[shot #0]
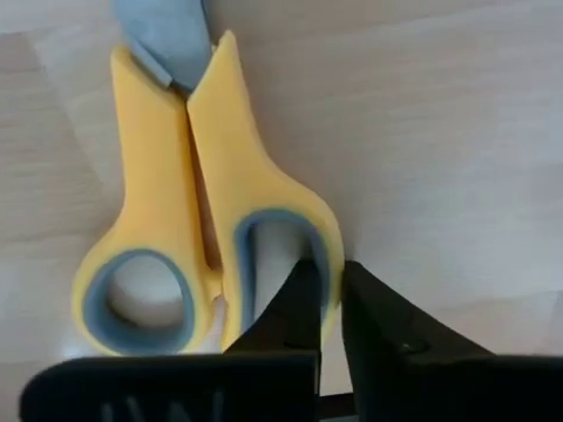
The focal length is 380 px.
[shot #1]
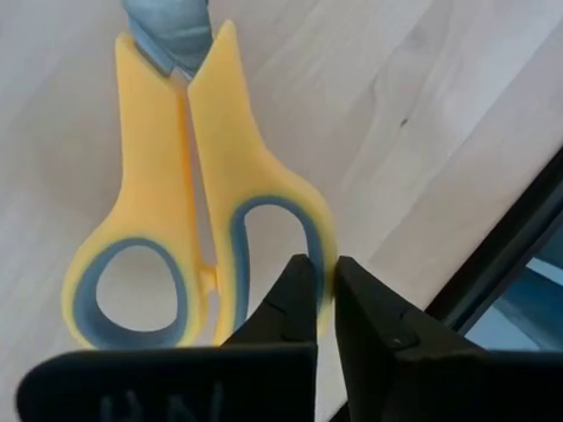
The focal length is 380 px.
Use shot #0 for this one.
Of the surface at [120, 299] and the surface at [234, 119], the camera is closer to the surface at [234, 119].
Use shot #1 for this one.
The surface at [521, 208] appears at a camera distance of 17.3 cm.
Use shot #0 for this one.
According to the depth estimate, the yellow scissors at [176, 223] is 9.0 cm from the camera.
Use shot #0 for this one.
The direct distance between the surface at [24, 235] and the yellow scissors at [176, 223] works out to 3.9 cm.
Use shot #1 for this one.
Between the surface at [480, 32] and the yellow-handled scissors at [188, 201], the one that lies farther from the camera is the surface at [480, 32].
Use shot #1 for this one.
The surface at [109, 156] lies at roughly 12.0 cm from the camera.
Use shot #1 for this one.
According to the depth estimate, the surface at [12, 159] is 11.4 cm from the camera.
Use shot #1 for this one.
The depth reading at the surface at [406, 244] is 16.2 cm.
